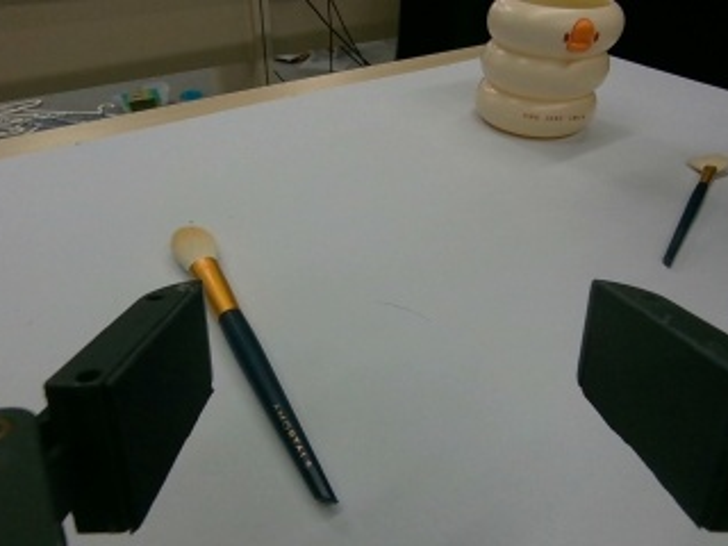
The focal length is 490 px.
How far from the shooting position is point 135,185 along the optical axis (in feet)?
1.086

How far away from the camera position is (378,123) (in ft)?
1.416

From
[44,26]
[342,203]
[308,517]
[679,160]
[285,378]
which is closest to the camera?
[308,517]

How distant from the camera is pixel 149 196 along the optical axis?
322mm

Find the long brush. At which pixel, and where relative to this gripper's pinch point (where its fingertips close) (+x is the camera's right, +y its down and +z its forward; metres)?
(255, 369), offset (-0.054, 0.034, 0.093)

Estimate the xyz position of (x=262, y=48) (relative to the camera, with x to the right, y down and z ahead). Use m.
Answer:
(-0.339, -0.750, 1.634)

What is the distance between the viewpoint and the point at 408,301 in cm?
25.5

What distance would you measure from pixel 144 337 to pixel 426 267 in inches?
8.46

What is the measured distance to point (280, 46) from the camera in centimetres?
165.4

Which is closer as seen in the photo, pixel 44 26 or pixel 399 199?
pixel 399 199

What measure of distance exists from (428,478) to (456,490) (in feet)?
0.034

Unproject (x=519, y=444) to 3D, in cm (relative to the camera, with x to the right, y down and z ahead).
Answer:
(6.1, 6.7, 19.4)

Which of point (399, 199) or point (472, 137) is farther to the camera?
point (472, 137)

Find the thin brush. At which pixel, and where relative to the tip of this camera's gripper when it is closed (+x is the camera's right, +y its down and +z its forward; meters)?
(695, 210), offset (0.211, -0.048, 0.216)

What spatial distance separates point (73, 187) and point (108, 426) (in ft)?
1.039

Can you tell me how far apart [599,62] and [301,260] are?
28.5 centimetres

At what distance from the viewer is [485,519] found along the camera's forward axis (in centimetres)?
17.0

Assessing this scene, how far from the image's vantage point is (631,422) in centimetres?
8.8

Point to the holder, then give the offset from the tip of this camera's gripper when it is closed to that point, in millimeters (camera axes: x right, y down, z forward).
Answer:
(551, 69), offset (134, -161, 261)

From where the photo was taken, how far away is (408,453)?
0.188m
